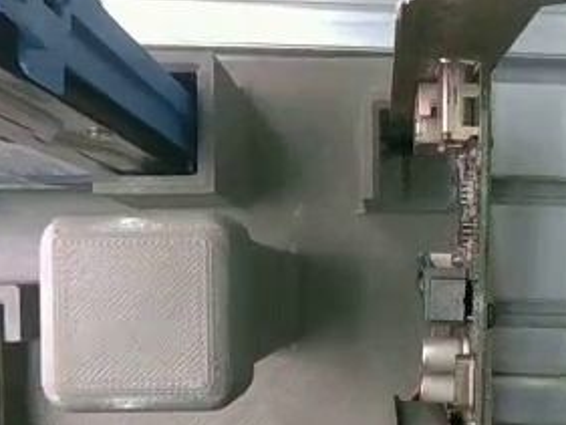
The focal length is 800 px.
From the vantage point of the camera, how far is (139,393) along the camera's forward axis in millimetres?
115

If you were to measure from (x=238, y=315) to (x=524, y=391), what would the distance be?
160 mm

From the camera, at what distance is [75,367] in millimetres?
116

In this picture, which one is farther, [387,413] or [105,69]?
[387,413]

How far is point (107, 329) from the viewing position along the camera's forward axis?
116mm

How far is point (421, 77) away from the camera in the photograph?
0.15 m

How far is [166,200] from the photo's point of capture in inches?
9.97

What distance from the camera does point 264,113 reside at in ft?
0.85

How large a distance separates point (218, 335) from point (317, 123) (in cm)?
15.2

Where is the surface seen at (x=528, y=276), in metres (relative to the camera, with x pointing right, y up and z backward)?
(0.080, -0.021, -0.250)

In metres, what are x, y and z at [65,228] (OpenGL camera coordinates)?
(-0.031, -0.003, -0.120)

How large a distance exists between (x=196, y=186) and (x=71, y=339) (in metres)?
0.10

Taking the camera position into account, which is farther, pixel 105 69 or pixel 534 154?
pixel 534 154

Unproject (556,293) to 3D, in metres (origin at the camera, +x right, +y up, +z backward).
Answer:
(0.089, -0.026, -0.249)

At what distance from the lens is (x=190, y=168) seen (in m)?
0.22

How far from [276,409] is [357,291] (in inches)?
1.80

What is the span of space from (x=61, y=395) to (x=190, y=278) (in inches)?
0.99

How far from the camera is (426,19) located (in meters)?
0.12

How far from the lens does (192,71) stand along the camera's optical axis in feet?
0.73

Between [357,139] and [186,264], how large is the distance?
0.15 meters
